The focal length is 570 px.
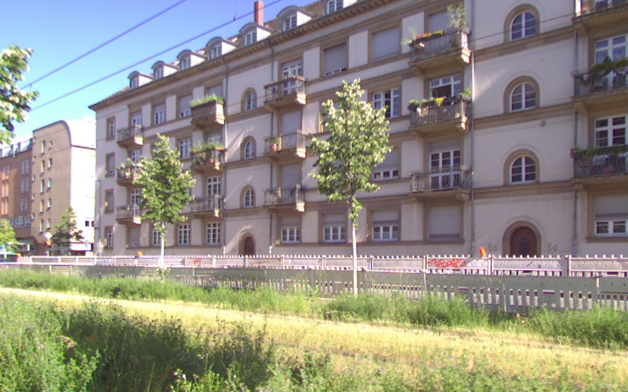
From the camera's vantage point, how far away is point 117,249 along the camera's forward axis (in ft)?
161

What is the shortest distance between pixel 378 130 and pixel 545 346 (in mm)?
7761

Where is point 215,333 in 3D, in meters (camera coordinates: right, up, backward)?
(-2.02, -2.74, -11.61)

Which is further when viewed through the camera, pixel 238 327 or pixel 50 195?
pixel 50 195

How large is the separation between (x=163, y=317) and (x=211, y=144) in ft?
93.9

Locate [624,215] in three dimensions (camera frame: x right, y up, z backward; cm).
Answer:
(1219, -75, -2194)

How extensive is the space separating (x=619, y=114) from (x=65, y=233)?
6226 centimetres

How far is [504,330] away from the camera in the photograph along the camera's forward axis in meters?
11.5

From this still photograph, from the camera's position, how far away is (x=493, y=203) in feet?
84.0

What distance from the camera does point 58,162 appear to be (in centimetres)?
7840

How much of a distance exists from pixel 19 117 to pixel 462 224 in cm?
2102

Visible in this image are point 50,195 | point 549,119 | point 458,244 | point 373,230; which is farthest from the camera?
point 50,195

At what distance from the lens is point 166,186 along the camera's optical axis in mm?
23555

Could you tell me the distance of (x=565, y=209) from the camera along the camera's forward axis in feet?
76.5

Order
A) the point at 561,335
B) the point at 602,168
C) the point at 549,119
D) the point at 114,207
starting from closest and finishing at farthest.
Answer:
the point at 561,335 → the point at 602,168 → the point at 549,119 → the point at 114,207

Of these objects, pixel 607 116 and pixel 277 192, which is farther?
pixel 277 192

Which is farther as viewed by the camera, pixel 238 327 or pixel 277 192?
pixel 277 192

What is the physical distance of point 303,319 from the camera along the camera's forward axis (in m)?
14.0

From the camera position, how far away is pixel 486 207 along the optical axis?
25791 millimetres

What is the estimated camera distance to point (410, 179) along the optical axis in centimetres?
2895

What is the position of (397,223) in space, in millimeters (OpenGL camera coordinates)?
(4338, -1396, -29385)

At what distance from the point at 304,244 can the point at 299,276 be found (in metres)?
15.3

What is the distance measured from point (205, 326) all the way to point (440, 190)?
58.7 ft
